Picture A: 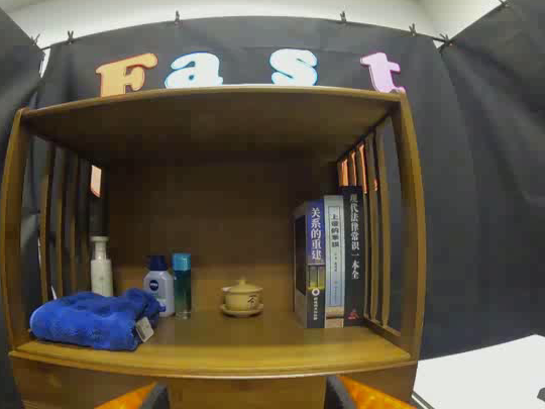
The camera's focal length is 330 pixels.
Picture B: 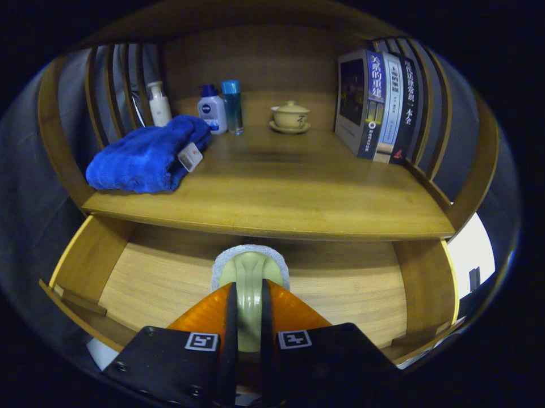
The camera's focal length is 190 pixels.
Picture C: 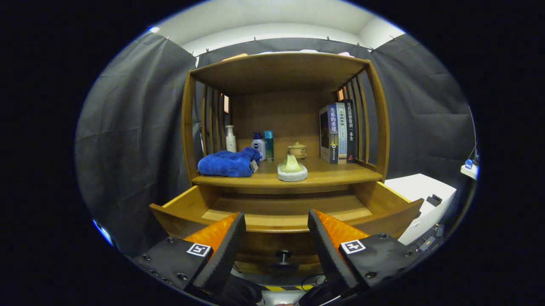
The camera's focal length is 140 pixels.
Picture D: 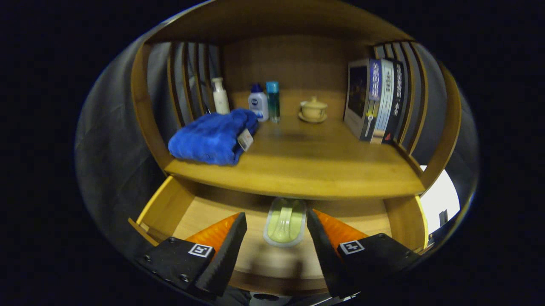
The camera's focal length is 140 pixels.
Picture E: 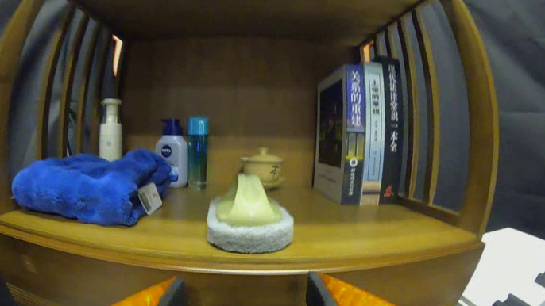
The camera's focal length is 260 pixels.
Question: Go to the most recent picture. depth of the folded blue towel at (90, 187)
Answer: That's 20.8 cm.

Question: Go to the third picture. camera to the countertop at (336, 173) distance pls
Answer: It's about 36.3 cm away.

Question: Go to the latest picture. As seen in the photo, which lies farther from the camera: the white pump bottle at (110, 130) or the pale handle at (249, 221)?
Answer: The white pump bottle is deeper.

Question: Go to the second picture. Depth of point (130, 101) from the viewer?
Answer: Point (130, 101) sits about 24.1 cm away.

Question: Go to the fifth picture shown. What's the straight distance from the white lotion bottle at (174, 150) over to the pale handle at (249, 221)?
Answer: That's roughly 30.5 cm.

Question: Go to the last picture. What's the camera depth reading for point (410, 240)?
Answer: I'd say 22.2 cm.

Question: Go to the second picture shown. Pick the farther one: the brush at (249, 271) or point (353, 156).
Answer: Point (353, 156) is the more distant one.

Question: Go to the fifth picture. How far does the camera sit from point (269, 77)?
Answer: Somewhere near 55.5 cm.

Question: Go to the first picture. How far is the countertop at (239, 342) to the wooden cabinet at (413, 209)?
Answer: Around 32.6 cm, point to point.

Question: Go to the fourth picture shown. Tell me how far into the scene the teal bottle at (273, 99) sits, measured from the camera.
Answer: It's roughly 37.5 cm from the lens.

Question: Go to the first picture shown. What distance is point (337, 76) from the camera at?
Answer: About 119.2 cm.

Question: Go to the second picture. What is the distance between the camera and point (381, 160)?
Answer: I'd say 28.9 cm.

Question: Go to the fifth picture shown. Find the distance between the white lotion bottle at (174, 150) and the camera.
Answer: Roughly 44.9 cm.

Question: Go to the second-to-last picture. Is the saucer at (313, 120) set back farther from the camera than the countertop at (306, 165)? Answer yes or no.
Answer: Yes.

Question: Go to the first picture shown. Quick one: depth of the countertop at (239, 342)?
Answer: I'd say 44.5 cm.

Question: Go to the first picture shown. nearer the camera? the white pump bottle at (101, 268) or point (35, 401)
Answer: It's point (35, 401).

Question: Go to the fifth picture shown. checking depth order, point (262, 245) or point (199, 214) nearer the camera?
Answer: That's point (262, 245).

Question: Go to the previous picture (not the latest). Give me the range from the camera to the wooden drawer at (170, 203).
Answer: Somewhere near 23.0 cm.

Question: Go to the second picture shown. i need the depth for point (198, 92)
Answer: Depth: 36.8 cm.

